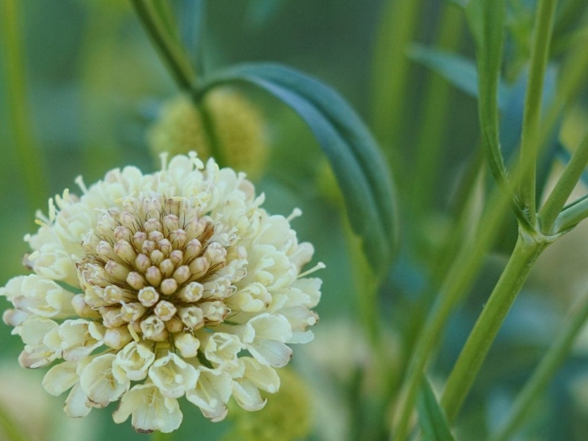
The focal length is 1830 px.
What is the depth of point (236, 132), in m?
0.40
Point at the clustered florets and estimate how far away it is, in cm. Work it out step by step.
Position in the image: (162, 295)
Endpoints: (7, 313), (318, 281)
Apparent span = √((318 - 7)² + (313 - 281)²) = 313 px
Physical span ≈ 4.9 cm
Distance = focal length · physical span / apparent span = 1830 · 4.9 / 313 = 28.6 cm
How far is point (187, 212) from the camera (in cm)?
29.5
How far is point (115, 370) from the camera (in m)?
0.28
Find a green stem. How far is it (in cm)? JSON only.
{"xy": [20, 86], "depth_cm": 38.2}
